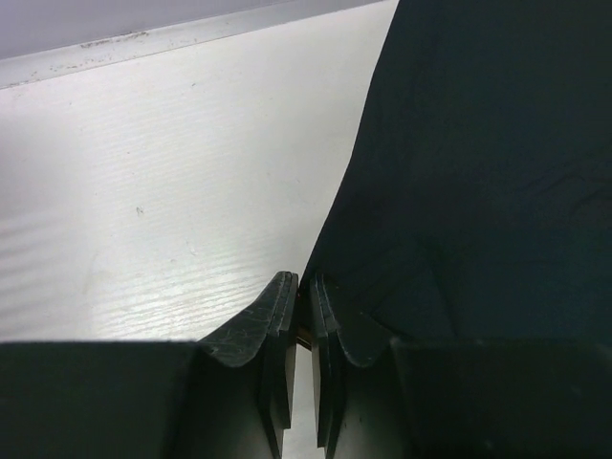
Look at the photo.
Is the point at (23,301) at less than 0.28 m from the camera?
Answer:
Yes.
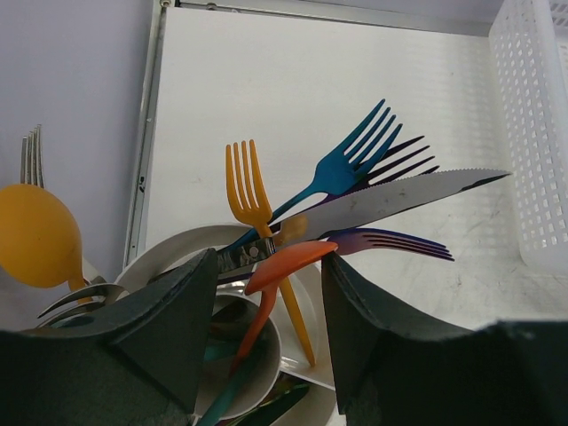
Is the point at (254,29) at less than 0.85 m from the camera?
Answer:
Yes.
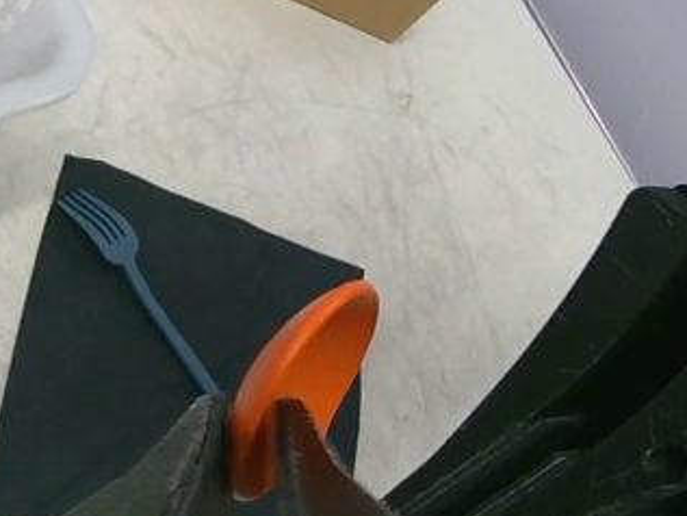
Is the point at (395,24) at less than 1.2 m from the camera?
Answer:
Yes.
